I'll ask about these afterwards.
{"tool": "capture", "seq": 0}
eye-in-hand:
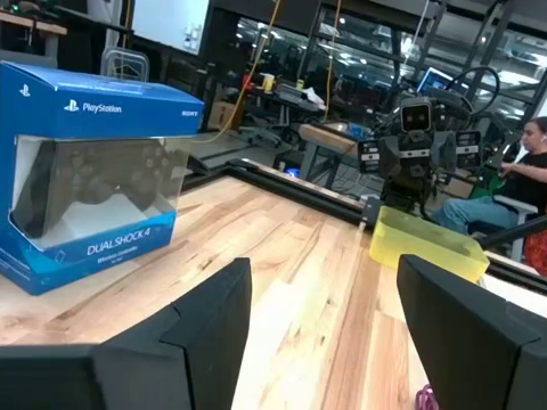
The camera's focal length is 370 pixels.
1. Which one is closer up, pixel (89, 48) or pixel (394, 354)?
pixel (394, 354)
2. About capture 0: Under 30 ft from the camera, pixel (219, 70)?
yes
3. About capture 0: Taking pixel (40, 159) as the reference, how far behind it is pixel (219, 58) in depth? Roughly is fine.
around 13 ft
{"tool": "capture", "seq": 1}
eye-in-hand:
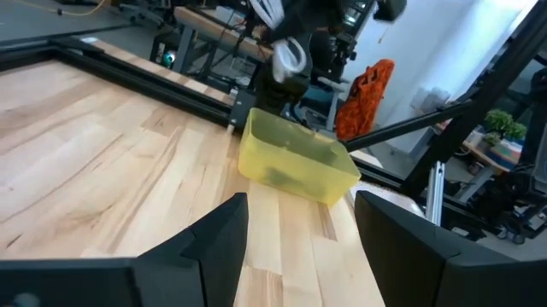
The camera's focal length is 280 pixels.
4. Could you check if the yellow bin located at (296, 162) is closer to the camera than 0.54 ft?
no
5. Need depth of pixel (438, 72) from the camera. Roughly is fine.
around 12 ft
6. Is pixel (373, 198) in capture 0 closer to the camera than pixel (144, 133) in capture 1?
no
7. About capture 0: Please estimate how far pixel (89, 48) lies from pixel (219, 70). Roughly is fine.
around 4 ft
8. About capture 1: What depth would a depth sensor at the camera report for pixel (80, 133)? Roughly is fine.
around 1 ft
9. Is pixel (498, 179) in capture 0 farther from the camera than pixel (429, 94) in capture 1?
no
